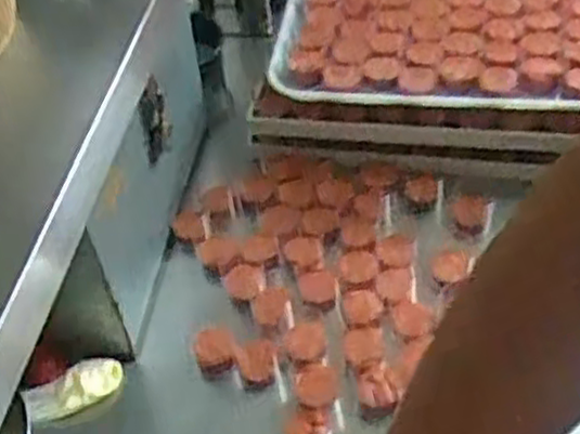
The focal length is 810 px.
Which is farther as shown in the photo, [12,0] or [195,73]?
[195,73]

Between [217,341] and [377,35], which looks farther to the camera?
[377,35]

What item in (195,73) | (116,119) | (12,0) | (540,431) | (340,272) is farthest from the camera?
(195,73)

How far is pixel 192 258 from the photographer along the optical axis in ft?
2.816

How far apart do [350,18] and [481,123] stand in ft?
0.665

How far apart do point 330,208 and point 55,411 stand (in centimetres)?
34.7

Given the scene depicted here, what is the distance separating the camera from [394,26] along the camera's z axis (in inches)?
36.53

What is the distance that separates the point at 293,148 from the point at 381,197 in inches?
4.63

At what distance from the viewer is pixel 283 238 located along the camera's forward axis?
0.854 meters

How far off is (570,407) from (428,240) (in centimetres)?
38.6

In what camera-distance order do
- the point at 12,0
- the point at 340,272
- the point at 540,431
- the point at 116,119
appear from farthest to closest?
the point at 340,272 > the point at 116,119 > the point at 12,0 > the point at 540,431

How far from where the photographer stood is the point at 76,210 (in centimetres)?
76.3

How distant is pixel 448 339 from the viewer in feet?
1.489

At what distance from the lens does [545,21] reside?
2.989ft

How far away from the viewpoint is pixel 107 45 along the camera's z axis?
0.910 meters

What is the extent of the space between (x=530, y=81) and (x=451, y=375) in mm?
485

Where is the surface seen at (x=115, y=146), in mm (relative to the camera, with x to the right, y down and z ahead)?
(-163, -66, 750)

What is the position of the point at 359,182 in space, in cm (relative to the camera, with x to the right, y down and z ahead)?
(7.7, -3.8, 90.2)

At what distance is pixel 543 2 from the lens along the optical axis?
0.933 metres

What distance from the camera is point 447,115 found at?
85.6 centimetres

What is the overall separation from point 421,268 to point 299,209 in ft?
0.490

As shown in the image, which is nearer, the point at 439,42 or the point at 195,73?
the point at 439,42

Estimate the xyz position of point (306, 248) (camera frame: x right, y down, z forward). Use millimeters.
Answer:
(17, 33, 850)
